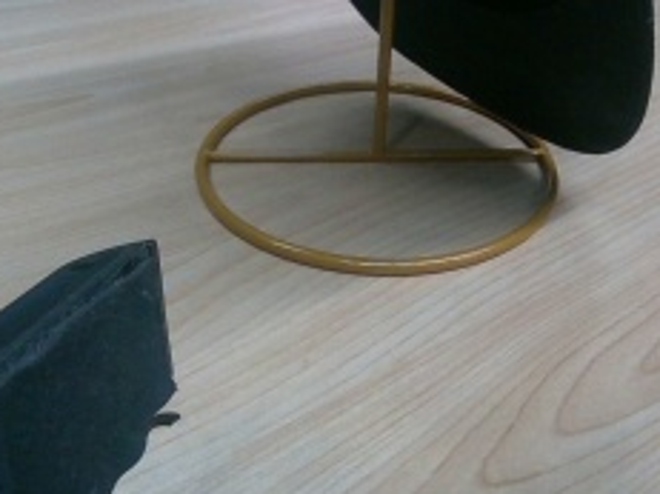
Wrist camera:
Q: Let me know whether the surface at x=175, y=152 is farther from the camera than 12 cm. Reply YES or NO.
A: YES
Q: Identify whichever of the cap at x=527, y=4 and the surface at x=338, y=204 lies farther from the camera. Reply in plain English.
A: In this photo, of the cap at x=527, y=4 and the surface at x=338, y=204, the more distant one is the surface at x=338, y=204.
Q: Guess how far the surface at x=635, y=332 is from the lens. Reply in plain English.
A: The camera sees the surface at x=635, y=332 at a depth of 19.6 cm.
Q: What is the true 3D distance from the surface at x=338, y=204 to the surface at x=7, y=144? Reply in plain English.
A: The estimated distance from the surface at x=7, y=144 to the surface at x=338, y=204 is 15.6 cm.
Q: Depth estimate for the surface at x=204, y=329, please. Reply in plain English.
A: The estimated depth of the surface at x=204, y=329 from the camera is 20.2 cm.
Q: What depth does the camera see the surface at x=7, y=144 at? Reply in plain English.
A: The surface at x=7, y=144 appears at a camera distance of 29.7 cm.
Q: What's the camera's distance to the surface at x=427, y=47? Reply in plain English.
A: Looking through the camera, the surface at x=427, y=47 is about 27.4 cm away.
